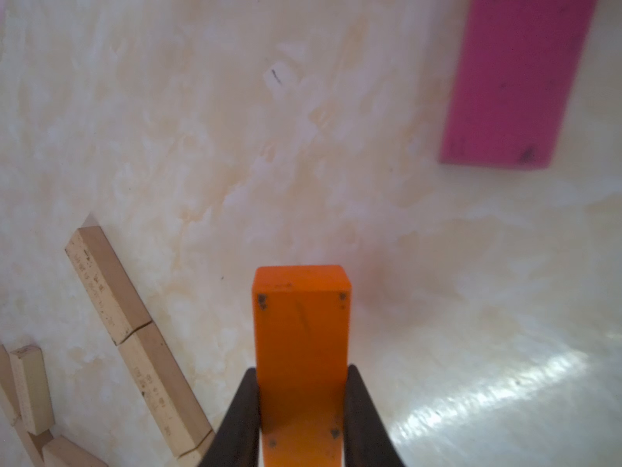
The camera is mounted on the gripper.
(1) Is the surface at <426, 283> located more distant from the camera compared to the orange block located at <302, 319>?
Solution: yes
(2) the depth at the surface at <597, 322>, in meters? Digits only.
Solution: 0.094
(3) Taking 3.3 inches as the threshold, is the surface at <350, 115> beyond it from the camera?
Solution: yes
